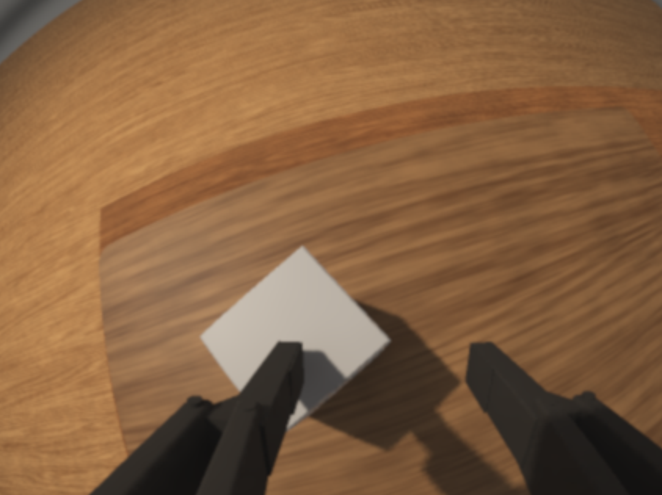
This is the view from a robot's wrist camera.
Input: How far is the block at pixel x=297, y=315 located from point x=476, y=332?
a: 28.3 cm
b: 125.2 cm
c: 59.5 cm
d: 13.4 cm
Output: d: 13.4 cm
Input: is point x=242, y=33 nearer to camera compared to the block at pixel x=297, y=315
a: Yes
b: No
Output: b: No
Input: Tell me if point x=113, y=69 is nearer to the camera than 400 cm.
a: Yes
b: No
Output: a: Yes
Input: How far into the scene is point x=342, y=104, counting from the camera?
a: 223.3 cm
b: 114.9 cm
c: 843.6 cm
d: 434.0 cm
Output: b: 114.9 cm
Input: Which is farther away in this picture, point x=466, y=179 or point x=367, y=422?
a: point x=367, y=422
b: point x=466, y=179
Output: b: point x=466, y=179
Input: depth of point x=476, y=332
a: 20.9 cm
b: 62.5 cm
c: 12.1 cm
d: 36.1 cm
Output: a: 20.9 cm
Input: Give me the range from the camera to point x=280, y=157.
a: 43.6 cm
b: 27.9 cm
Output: b: 27.9 cm
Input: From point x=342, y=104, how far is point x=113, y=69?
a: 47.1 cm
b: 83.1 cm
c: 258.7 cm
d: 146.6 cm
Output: d: 146.6 cm
